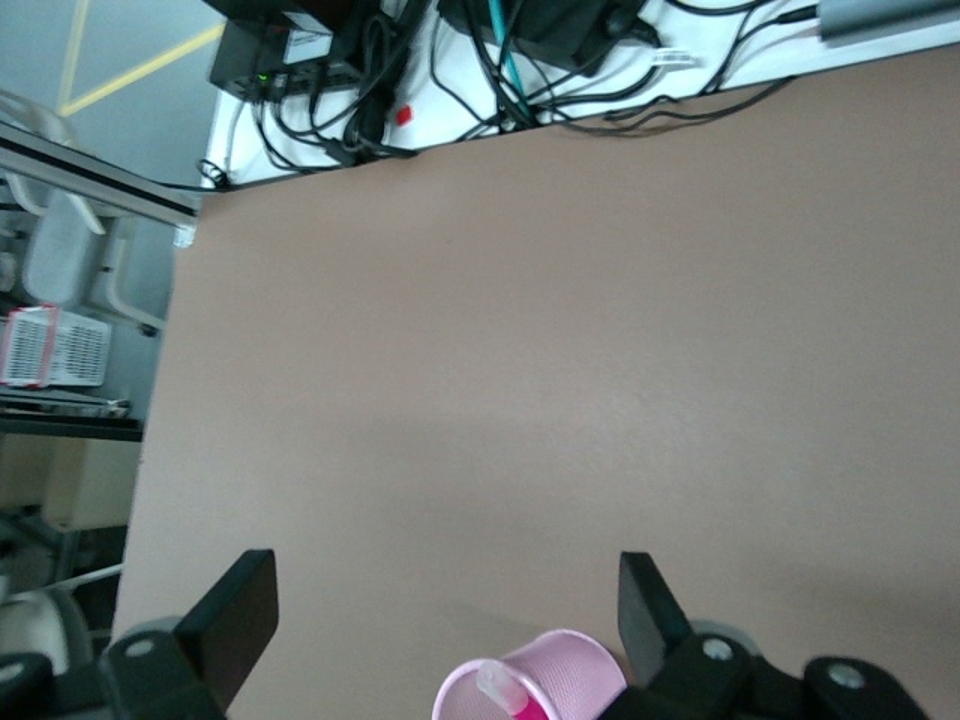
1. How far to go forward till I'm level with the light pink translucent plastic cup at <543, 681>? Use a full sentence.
Measured along the approach axis, the fingertips are short of the light pink translucent plastic cup at <543, 681> by 146 millimetres.
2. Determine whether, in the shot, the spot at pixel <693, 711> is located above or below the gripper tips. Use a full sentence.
In the shot, the spot at pixel <693, 711> is below the gripper tips.
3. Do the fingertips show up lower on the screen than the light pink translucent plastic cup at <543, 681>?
No.
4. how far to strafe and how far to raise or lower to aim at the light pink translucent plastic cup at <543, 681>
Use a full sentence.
Aligning the claw with the light pink translucent plastic cup at <543, 681> in the end effector's frame takes 43 millimetres to the right and 126 millimetres down.
